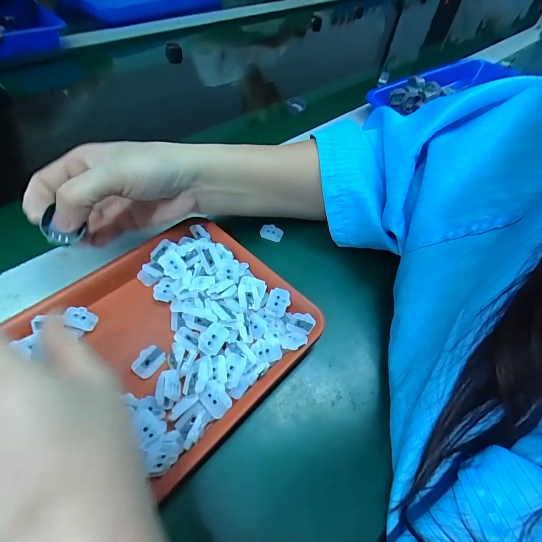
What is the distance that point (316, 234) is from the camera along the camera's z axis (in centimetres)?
32.1

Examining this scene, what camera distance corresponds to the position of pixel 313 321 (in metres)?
0.238

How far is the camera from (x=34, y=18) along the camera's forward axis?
2.004 feet

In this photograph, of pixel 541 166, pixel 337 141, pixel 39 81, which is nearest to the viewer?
pixel 541 166

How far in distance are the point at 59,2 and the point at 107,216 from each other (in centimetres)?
79.4

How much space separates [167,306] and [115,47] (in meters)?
0.694

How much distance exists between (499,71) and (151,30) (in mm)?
726

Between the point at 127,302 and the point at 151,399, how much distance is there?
0.085m

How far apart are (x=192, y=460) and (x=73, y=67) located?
0.791 metres

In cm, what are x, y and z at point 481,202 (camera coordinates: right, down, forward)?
(13.8, -4.5, 21.1)

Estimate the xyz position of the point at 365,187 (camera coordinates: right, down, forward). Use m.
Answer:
(0.078, -0.069, 0.266)

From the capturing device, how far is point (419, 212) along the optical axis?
23.9cm

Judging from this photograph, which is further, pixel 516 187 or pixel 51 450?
pixel 516 187

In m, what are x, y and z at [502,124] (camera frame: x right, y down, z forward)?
(0.156, -0.099, 0.217)

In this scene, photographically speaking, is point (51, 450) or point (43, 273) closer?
point (51, 450)

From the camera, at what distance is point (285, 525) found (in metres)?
0.195

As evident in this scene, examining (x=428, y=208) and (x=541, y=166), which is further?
(x=428, y=208)

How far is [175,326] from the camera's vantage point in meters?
0.247

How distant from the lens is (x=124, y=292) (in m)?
0.263

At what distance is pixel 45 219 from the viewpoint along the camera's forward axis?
20.8 centimetres

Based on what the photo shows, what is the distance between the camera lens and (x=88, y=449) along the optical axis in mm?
121

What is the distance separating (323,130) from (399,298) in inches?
6.61

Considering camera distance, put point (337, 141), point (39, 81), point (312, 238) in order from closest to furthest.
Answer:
point (337, 141), point (312, 238), point (39, 81)
